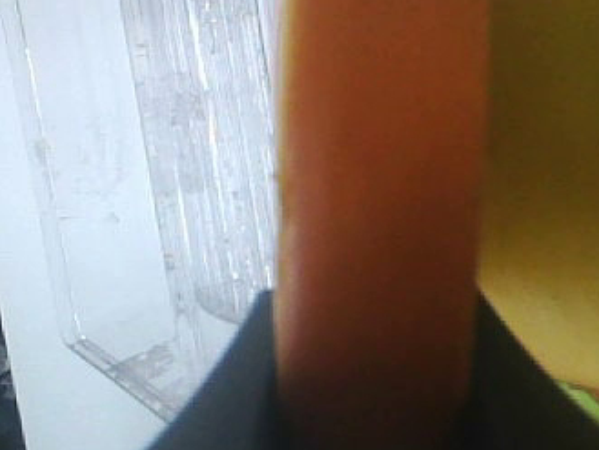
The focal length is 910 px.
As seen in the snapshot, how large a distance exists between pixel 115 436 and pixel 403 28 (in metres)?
0.518

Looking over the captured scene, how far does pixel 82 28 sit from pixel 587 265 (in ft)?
1.116

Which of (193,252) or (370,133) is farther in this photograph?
(193,252)

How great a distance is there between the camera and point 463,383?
0.090 m

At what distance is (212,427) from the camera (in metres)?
0.087

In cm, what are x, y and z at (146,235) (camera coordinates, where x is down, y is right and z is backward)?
(0.5, -7.1, -43.4)

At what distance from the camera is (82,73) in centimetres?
43.0

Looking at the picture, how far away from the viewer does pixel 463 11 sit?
7.8 centimetres

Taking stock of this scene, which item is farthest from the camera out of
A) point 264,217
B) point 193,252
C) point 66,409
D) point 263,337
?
point 66,409

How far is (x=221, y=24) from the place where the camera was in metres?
0.327

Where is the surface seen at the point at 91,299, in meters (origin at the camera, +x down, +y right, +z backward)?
(0.032, -0.092, -0.421)

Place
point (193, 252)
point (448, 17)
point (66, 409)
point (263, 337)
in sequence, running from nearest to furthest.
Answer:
point (448, 17), point (263, 337), point (193, 252), point (66, 409)

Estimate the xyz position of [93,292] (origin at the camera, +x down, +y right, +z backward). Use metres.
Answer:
(0.029, -0.092, -0.422)

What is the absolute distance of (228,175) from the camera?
351 mm

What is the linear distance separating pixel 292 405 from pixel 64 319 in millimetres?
340

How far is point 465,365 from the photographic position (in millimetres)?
86

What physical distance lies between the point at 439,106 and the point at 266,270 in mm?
269

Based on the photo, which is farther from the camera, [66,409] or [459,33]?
[66,409]

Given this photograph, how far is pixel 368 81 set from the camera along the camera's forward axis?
78mm

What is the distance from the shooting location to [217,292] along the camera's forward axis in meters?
0.387

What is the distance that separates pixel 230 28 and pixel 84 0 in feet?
0.452

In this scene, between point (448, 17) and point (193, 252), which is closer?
point (448, 17)
